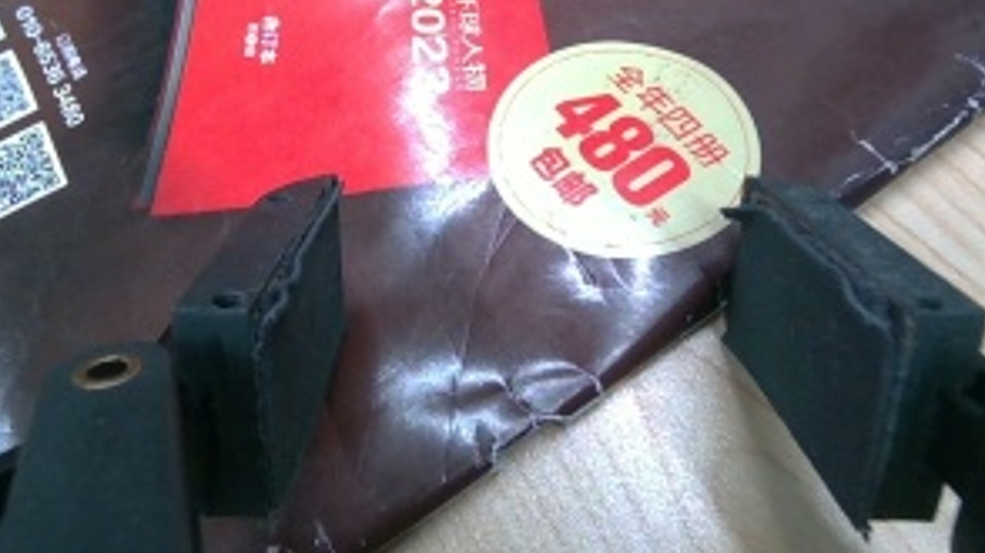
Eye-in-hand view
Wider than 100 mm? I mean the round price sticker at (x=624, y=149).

No

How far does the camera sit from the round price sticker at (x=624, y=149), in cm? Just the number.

12.5

